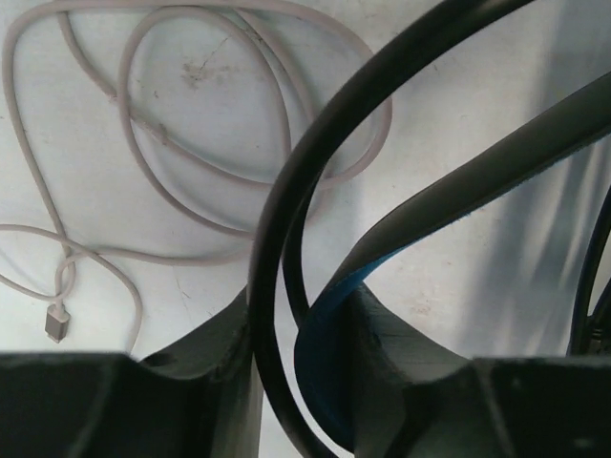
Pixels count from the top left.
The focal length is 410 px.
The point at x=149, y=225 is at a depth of 9.1 in.
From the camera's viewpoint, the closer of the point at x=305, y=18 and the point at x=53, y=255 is the point at x=305, y=18.
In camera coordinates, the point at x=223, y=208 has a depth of 8.0 in.
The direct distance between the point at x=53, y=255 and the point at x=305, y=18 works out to 9.8 in.
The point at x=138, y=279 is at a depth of 10.4 in.
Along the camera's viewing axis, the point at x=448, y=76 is 5.2 in out.
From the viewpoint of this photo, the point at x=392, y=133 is 5.9 in away.
